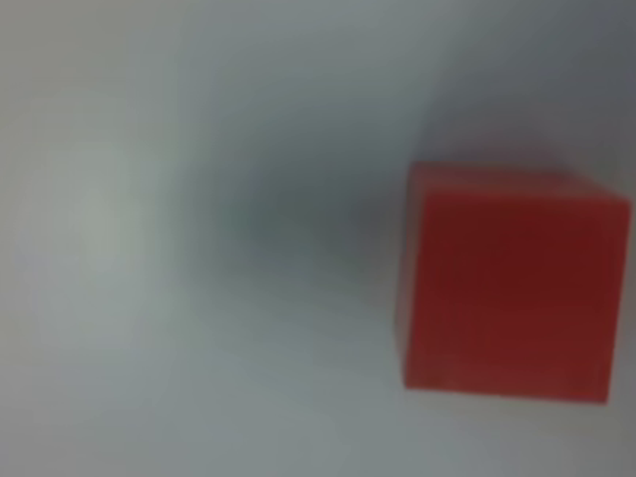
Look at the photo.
**What is the distance between the camera and the spot at column 63, row 272?
(A) 22 cm
(B) 33 cm**
(A)

**If I'm looking through this camera, how far away is the spot at column 344, row 322?
(A) 21 cm
(B) 66 cm
(C) 38 cm**
(A)

**Checking: how far is the spot at column 154, row 283 from my camera right now?
(A) 21 cm
(B) 13 cm**
(A)

**Camera-to-spot at column 215, row 460 range?
(A) 22 cm
(B) 104 cm
(C) 62 cm
(D) 37 cm**
(A)

**Need depth of the spot at column 288, row 177 from the camera.
(A) 21 cm
(B) 12 cm
(C) 64 cm
(D) 37 cm**
(A)

**Out of the spot at column 85, row 29 and the spot at column 604, row 318, which is closer in?
(A) the spot at column 85, row 29
(B) the spot at column 604, row 318**
(B)

